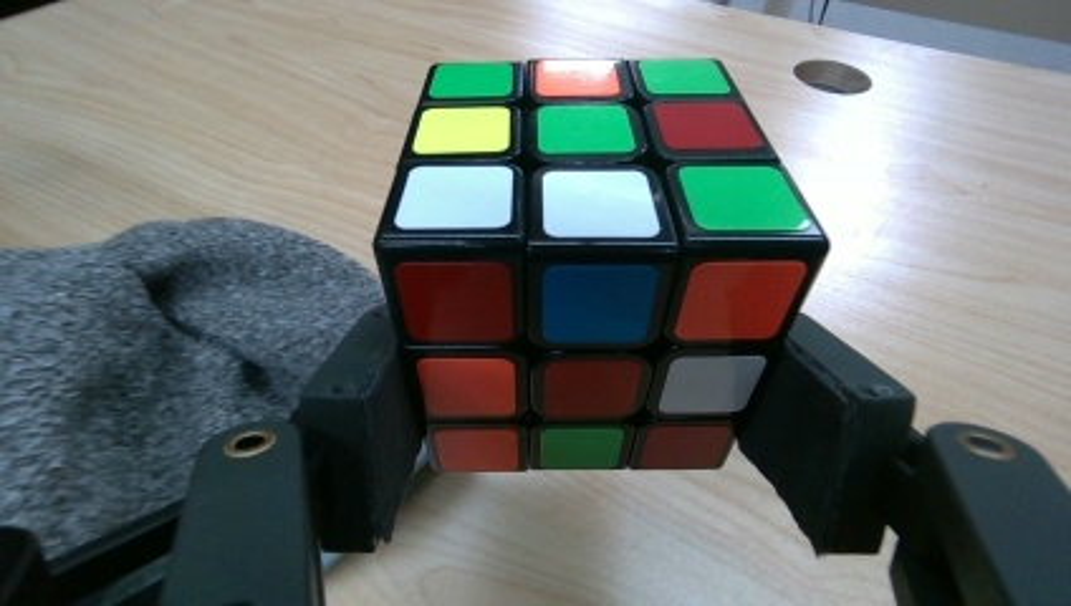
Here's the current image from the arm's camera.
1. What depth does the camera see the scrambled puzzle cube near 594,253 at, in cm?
About 6.7 centimetres
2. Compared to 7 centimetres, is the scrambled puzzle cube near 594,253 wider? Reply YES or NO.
NO
